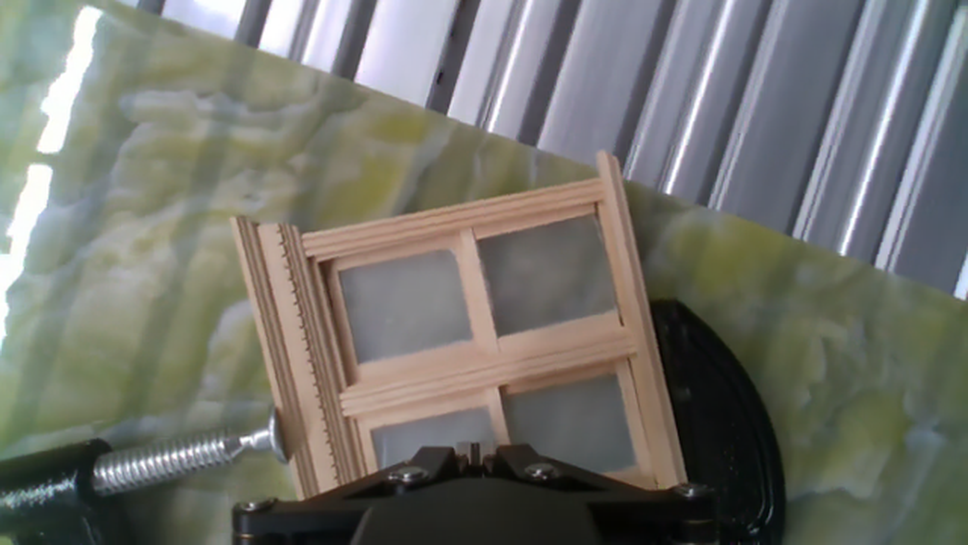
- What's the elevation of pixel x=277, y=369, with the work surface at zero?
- Its height is 2.4 cm.
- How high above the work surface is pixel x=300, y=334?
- It's 2.2 cm up.
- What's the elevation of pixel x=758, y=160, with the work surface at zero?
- It's 0.0 cm up.
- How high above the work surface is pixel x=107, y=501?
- It's 1.9 cm up.
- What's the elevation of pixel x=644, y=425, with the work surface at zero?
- It's 1.8 cm up.
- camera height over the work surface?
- The camera is at 28.2 cm.
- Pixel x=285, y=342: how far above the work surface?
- Its height is 2.1 cm.
